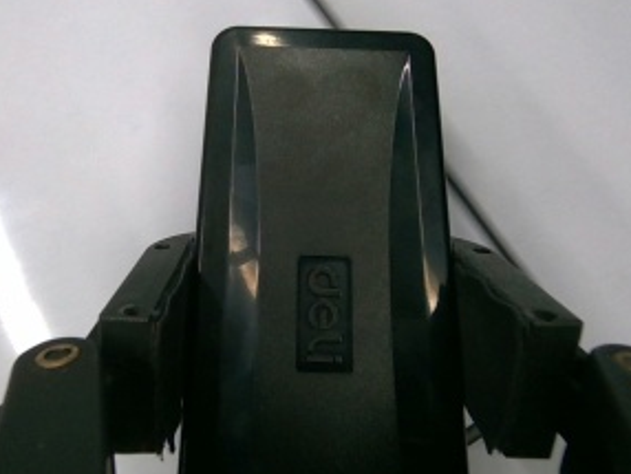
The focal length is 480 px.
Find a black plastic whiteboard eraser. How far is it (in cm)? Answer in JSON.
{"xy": [318, 259], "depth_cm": 7.9}
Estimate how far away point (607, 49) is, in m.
0.14
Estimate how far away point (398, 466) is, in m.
0.07
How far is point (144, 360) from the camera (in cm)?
6.3
